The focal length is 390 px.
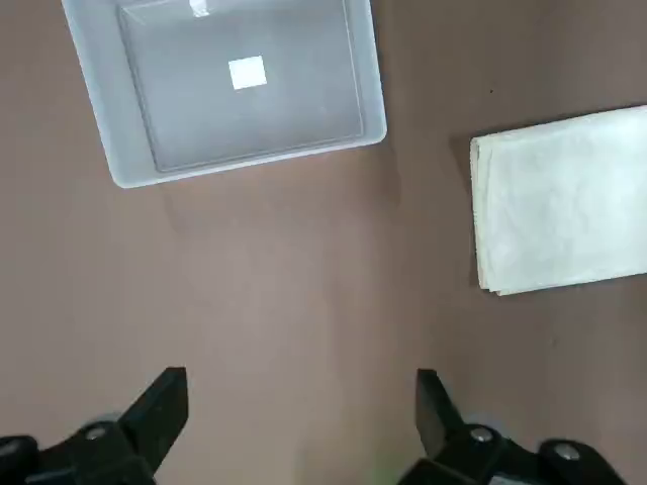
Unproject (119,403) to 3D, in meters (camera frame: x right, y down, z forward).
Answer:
(-0.331, 0.251, 0.628)

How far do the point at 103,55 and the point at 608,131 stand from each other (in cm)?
65.9

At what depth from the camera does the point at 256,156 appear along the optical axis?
545 mm

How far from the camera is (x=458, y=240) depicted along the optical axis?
22.76 inches

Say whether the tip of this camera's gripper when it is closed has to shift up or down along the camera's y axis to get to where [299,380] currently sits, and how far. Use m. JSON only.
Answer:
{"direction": "down", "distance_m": 0.160}

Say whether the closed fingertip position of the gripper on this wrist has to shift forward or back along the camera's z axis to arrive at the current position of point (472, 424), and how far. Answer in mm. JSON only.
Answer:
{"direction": "back", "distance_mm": 56}

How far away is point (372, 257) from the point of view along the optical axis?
581 mm

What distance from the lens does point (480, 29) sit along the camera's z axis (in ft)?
1.691

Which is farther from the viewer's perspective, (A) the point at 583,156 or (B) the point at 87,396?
(B) the point at 87,396

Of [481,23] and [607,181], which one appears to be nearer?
[481,23]

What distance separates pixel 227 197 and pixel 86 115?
0.719ft

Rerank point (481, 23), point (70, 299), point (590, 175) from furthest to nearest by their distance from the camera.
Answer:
point (70, 299)
point (590, 175)
point (481, 23)

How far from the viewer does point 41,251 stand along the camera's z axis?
0.571 metres

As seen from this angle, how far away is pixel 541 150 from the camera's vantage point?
21.35 inches

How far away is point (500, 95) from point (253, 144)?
34.8 cm

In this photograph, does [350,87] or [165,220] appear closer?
[350,87]

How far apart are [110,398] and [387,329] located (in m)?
0.457

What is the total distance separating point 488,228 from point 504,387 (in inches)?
10.53

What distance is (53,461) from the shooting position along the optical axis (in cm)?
9.5

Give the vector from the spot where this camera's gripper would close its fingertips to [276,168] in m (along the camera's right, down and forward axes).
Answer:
(-0.060, -0.163, 0.395)

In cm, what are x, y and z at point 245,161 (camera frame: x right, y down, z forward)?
(-9.9, -10.8, 48.6)

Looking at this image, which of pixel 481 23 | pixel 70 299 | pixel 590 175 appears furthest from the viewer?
pixel 70 299

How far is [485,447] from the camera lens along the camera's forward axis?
3.58 inches

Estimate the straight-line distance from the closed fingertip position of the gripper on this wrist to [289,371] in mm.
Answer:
488

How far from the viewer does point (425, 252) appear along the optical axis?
22.88 inches

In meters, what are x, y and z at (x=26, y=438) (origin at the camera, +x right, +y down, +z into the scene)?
(-0.074, 0.047, 0.097)

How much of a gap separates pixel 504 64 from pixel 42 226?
68.8 centimetres
